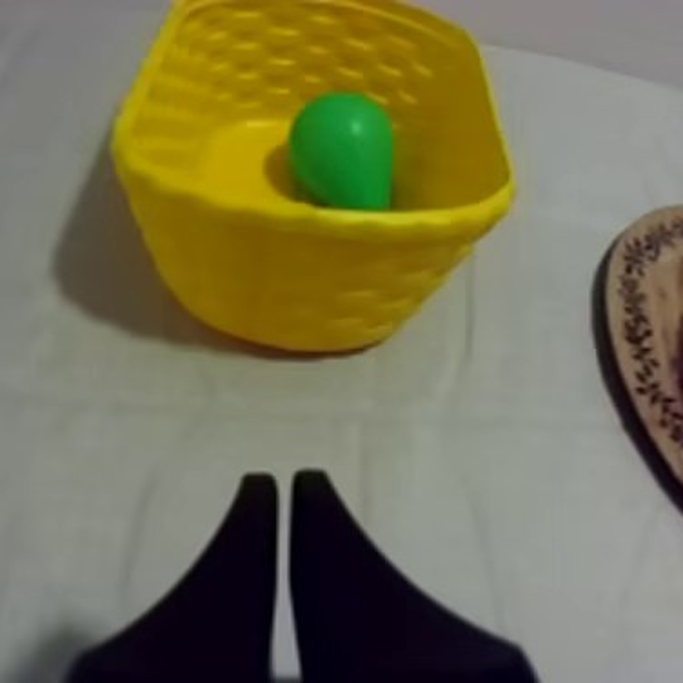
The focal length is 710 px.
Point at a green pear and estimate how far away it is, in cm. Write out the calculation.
Position in the image: (342, 151)
Endpoints: (287, 151), (391, 151)
Size in pixels = 391 − 287 = 104 px
Real size ≈ 6.3 cm
Distance = focal length × real size ÷ size in pixels = 710 × 6.3 ÷ 104 = 43.0 cm
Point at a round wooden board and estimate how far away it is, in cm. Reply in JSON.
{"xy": [656, 409], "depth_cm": 36.9}
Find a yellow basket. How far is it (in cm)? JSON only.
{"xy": [284, 273], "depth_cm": 31.7}
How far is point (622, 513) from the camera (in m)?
0.33
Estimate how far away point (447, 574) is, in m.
0.31
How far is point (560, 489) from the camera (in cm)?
33.9
